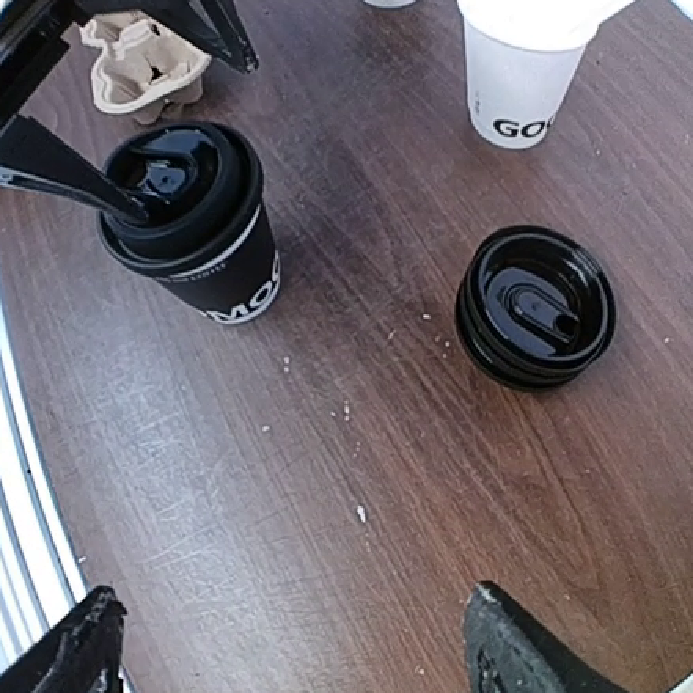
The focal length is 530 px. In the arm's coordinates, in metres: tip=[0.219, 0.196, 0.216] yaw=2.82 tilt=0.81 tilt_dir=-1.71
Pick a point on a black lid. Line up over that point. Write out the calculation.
Black lid: pixel (535, 304)
Going straight down, the gripper lands at: (361, 563)
Error right in the picture ≈ 0.107 m
Error up in the picture ≈ 0.134 m
Picture right, in the arm's axes = (cos(yaw), sin(yaw)) = (cos(2.82), sin(2.82)) = (-0.949, 0.316)
Picture up, in the arm's axes = (-sin(yaw), cos(yaw)) = (-0.316, -0.949)
Move = error right · picture right + error up · picture up = 0.107 · (-0.949, 0.316) + 0.134 · (-0.316, -0.949) = (-0.144, -0.093) m
Target = tip + move = (0.219, 0.196) + (-0.144, -0.093) = (0.075, 0.103) m
Length of the move = √((-0.144)² + (-0.093)²) = 0.171 m
Lined up to begin with (within 0.02 m)? 0.171 ≥ 0.02, so no
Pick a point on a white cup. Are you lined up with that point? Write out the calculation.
White cup: pixel (520, 65)
Going straight down, the gripper lands at: (361, 563)
Error right in the picture ≈ 0.119 m
Error up in the picture ≈ 0.260 m
Picture right, in the arm's axes = (cos(yaw), sin(yaw)) = (cos(2.82), sin(2.82)) = (-0.949, 0.316)
Picture up, in the arm's axes = (-sin(yaw), cos(yaw)) = (-0.316, -0.949)
Move = error right · picture right + error up · picture up = 0.119 · (-0.949, 0.316) + 0.260 · (-0.316, -0.949) = (-0.195, -0.209) m
Target = tip + move = (0.219, 0.196) + (-0.195, -0.209) = (0.024, -0.013) m
Length of the move = √((-0.195)² + (-0.209)²) = 0.286 m
Lined up (within 0.02 m)? 0.286 ≥ 0.02, so no
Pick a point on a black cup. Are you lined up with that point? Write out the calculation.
Black cup: pixel (192, 175)
Going straight down, the gripper lands at: (361, 563)
Error right in the picture ≈ -0.062 m
Error up in the picture ≈ 0.176 m
Picture right, in the arm's axes = (cos(yaw), sin(yaw)) = (cos(2.82), sin(2.82)) = (-0.949, 0.316)
Picture up, in the arm's axes = (-sin(yaw), cos(yaw)) = (-0.316, -0.949)
Move = error right · picture right + error up · picture up = -0.062 · (-0.949, 0.316) + 0.176 · (-0.316, -0.949) = (0.003, -0.187) m
Target = tip + move = (0.219, 0.196) + (0.003, -0.187) = (0.222, 0.009) m
Length of the move = √(0.003² + (-0.187)²) = 0.187 m
Lined up (within 0.02 m)? 0.187 ≥ 0.02, so no
